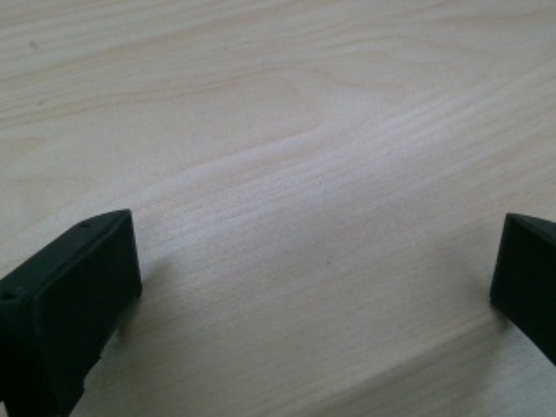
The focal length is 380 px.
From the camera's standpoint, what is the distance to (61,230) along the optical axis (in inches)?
4.13

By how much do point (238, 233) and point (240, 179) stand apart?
17 mm

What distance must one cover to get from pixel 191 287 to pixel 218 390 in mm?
25

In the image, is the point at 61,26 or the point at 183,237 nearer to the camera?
the point at 183,237

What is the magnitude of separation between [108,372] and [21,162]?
0.231 ft

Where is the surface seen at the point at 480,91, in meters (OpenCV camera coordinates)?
(0.069, -0.040, 0.126)

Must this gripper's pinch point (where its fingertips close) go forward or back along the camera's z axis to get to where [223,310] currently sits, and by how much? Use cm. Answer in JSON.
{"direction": "back", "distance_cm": 1.7}

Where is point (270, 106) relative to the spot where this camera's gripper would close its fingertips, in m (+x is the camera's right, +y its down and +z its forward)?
(-0.014, -0.040, 0.011)

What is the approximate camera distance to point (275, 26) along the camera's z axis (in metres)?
0.140

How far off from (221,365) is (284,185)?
2.03 inches

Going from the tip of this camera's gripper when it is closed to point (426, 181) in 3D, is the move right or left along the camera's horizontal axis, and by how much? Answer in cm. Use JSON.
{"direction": "right", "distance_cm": 3.3}

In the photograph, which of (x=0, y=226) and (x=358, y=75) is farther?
(x=358, y=75)

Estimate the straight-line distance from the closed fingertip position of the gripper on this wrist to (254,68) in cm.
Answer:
6.2

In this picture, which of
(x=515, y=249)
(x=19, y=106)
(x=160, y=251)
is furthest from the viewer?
(x=19, y=106)

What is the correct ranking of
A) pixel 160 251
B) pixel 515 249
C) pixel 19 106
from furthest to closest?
1. pixel 19 106
2. pixel 160 251
3. pixel 515 249

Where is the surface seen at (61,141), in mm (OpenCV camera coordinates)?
(-68, -21, 118)

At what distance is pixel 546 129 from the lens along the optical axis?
11.9 cm

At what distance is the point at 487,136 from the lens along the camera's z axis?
0.387 feet

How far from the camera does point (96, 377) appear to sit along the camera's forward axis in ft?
0.290

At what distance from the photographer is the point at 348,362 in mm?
89

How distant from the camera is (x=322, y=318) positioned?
0.094 m

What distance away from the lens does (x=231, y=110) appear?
0.123 meters

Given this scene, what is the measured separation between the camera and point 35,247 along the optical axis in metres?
0.103

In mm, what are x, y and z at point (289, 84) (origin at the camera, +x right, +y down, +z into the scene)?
(4, -42, 128)

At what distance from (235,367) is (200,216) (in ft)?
0.135

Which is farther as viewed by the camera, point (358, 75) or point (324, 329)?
point (358, 75)

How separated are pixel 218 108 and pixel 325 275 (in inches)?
2.54
